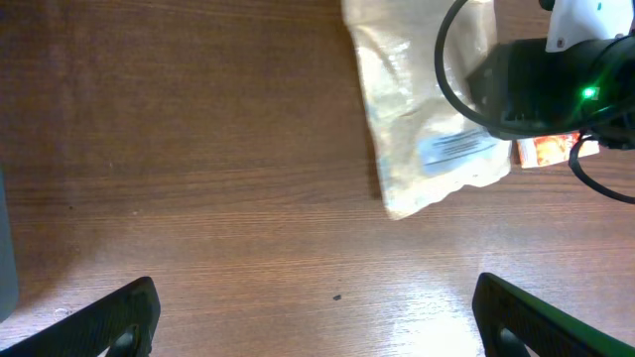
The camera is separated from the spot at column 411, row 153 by 0.31 m.
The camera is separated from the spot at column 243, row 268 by 0.30 m.
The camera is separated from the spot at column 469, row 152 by 0.31 m.
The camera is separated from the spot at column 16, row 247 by 0.27 m.
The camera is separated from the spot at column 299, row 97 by 0.30 m.
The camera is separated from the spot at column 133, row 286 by 0.09 m.
